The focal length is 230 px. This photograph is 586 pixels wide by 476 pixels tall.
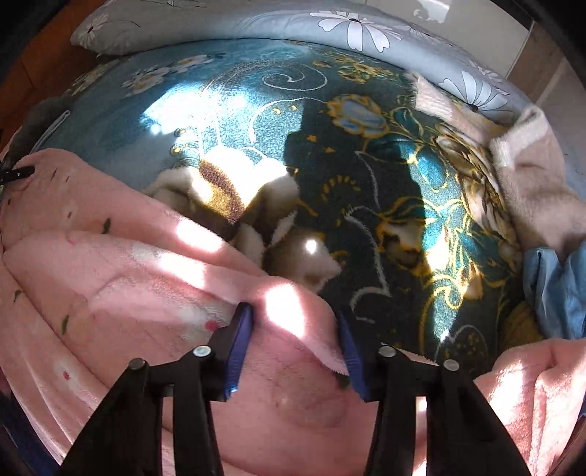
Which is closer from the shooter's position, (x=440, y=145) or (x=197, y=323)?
(x=197, y=323)

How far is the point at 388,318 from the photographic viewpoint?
0.12m

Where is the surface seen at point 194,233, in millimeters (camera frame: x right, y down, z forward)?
(-59, -11, 127)

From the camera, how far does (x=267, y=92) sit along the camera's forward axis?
203mm

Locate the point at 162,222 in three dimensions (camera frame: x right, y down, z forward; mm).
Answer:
(-85, -19, 129)

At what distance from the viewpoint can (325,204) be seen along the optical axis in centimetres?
14.8

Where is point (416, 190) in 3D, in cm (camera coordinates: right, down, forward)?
(10.2, -5.0, 15.7)

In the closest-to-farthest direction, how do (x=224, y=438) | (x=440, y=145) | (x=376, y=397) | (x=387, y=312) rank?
(x=376, y=397) → (x=224, y=438) → (x=387, y=312) → (x=440, y=145)

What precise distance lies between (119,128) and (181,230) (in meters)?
0.22

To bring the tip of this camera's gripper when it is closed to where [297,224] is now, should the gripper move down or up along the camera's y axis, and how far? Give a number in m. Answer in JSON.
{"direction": "up", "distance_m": 0.054}

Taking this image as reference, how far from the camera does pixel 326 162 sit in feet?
0.53

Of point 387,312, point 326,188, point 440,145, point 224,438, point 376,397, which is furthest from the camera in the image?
point 440,145

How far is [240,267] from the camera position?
12.1 cm

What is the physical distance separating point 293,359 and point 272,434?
0.150 feet

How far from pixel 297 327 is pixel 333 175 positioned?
0.11 meters

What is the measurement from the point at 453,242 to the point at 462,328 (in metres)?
0.07

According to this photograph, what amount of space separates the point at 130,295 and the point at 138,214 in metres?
0.06

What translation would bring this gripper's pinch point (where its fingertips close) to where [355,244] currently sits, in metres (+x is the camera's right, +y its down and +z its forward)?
(0.039, -0.041, 0.009)

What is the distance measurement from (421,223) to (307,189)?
88 mm

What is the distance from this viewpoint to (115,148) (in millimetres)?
176

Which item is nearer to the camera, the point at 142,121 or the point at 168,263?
the point at 168,263

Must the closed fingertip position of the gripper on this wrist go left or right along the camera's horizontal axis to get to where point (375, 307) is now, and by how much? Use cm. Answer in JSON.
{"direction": "right", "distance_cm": 4.9}

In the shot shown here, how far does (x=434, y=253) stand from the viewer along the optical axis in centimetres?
13.7

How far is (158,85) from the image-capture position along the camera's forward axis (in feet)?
0.76

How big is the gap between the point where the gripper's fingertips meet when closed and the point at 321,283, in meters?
0.02

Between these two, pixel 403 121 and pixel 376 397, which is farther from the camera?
pixel 403 121

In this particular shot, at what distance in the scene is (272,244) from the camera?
137mm
